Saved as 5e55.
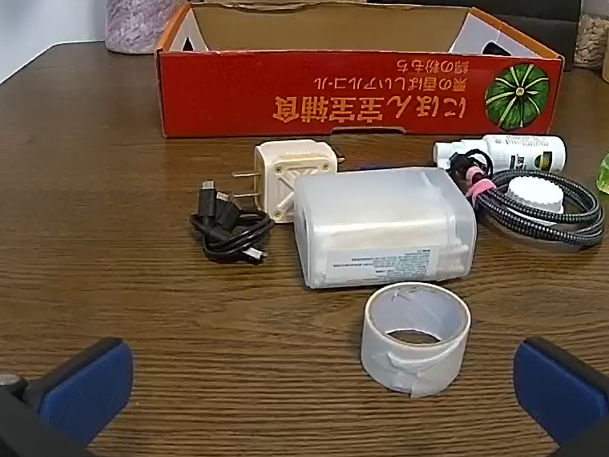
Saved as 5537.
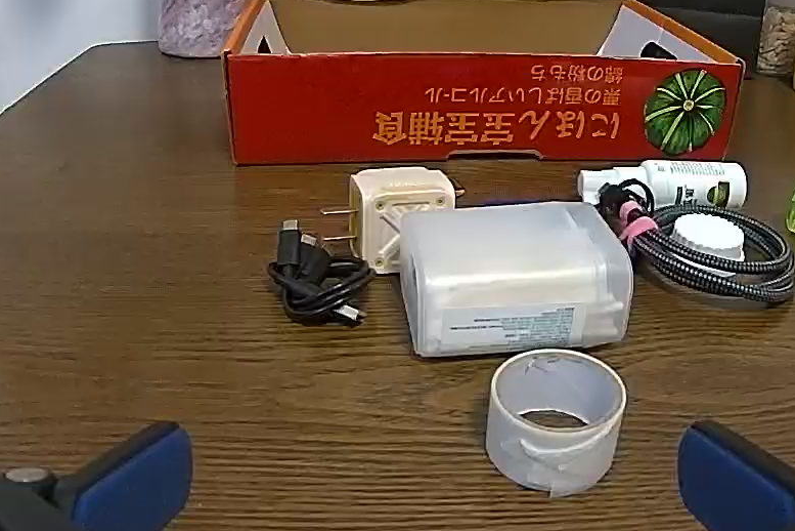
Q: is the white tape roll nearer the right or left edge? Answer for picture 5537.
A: right
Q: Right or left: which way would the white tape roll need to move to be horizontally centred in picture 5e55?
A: left
